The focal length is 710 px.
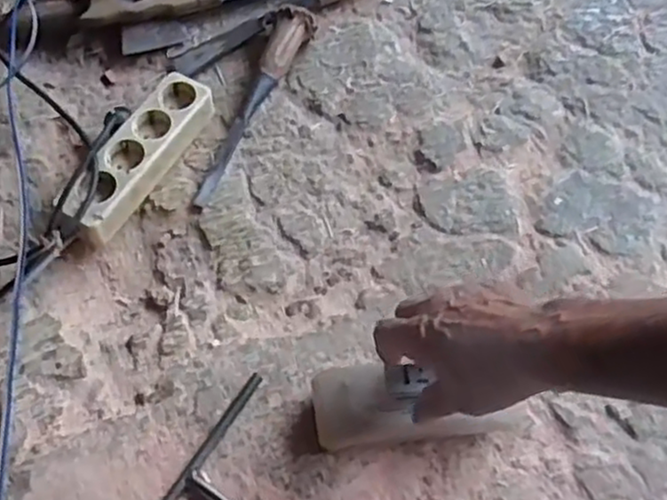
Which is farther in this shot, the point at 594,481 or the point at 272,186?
the point at 272,186

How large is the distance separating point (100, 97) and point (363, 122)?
29.9 centimetres

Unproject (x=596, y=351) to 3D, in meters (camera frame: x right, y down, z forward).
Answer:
(0.134, 0.051, 0.396)

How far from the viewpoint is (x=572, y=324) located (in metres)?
0.41

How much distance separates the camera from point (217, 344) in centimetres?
63.5

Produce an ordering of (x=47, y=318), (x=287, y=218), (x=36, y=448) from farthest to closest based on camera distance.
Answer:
1. (x=287, y=218)
2. (x=47, y=318)
3. (x=36, y=448)

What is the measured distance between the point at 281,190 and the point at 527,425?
30.7 cm

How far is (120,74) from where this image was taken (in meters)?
0.80

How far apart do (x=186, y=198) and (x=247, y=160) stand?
0.08 metres

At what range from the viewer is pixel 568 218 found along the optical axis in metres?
0.70

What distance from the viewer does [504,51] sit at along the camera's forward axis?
0.81 metres

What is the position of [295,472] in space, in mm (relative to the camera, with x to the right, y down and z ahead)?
(-33, 175, 583)

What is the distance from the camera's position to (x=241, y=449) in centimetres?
58.8

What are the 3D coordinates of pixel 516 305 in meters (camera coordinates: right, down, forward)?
(0.114, 0.034, 0.474)

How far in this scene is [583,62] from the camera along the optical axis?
2.616 ft

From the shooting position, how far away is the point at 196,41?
0.83 m

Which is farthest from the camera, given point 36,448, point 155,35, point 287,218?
point 155,35

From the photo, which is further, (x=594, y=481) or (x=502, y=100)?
(x=502, y=100)

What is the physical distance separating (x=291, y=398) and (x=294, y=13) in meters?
0.42

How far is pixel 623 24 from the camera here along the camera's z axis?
0.82 meters

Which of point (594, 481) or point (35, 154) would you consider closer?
point (594, 481)

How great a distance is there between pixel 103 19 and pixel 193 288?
0.34 m

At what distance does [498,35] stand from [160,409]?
55.2 centimetres
